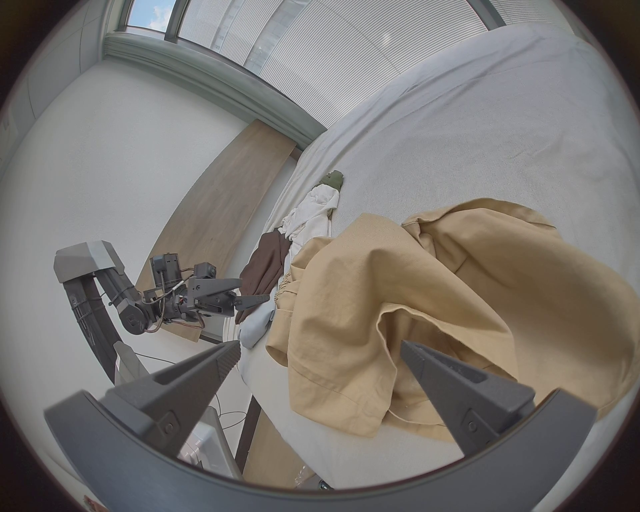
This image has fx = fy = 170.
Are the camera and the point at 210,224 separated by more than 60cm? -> yep
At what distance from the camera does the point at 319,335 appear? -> 14.0cm
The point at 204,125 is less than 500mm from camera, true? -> nope
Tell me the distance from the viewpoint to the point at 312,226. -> 39.7cm
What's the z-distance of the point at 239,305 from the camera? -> 26.4cm
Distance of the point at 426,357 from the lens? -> 6.6cm
